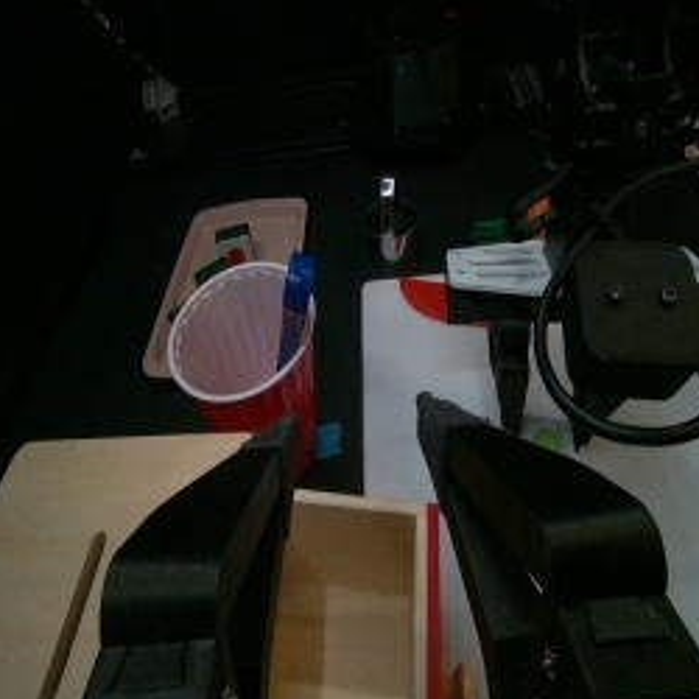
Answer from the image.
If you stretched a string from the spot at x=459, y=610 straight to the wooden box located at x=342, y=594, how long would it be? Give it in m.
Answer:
About 0.073 meters apart.
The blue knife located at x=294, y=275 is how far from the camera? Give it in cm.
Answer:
Maybe 20.5 centimeters.
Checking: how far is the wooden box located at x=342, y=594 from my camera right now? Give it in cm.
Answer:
Around 27.2 centimeters.
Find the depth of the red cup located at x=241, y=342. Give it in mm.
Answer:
Depth: 333 millimeters.
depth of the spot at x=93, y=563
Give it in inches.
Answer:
8.1 inches, roughly.
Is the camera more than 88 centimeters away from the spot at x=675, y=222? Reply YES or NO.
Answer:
NO
